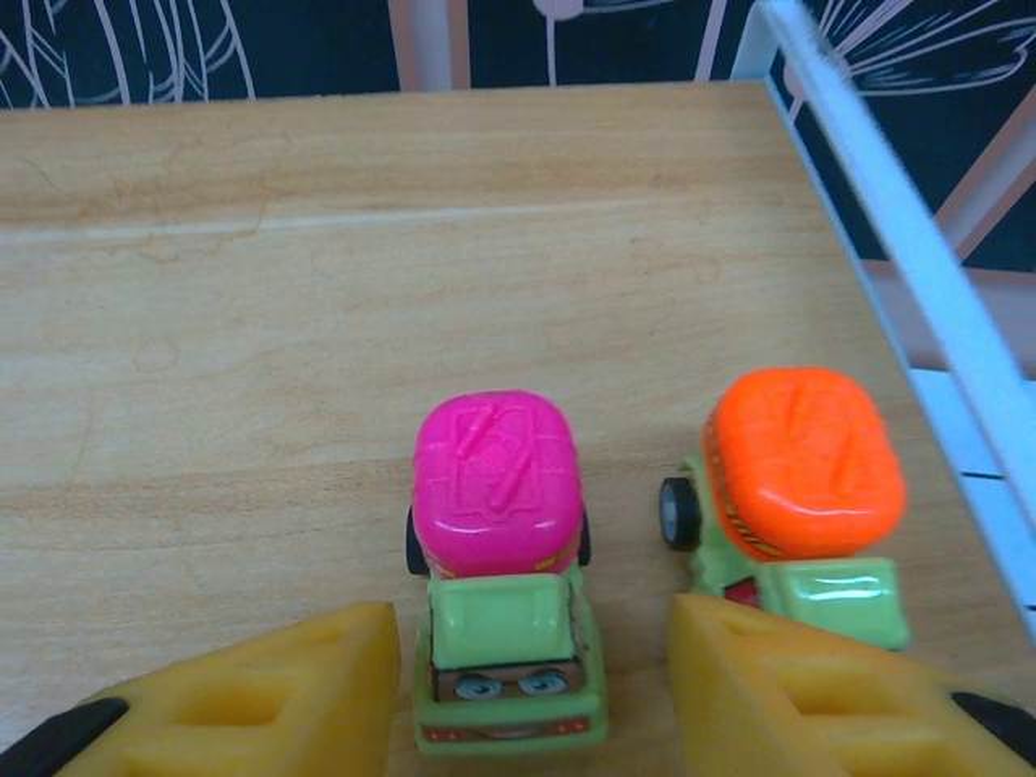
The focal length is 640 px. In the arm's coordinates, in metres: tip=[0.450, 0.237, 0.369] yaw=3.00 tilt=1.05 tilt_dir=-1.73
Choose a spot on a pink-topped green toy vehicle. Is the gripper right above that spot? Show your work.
Pink-topped green toy vehicle: pixel (496, 486)
Where the gripper would land: (531, 631)
Error right in the image: about -0.005 m
Error up in the image: about 0.018 m
Image right, in the arm's axes = (cos(yaw), sin(yaw)) = (cos(3.00), sin(3.00)) = (-0.990, 0.141)
Image up, in the arm's axes = (-sin(yaw), cos(yaw)) = (-0.141, -0.990)
Move = error right * image right + error up * image up = -0.005 * (-0.990, 0.141) + 0.018 * (-0.141, -0.990) = (0.002, -0.019) m
New position = tip + move = (0.450, 0.237) + (0.002, -0.019) = (0.452, 0.218) m
Distance to move = sqrt(0.002^2 + (-0.019)^2) = 0.019 m
Lined up (within 0.02 m)? 0.019 < 0.02, so yes
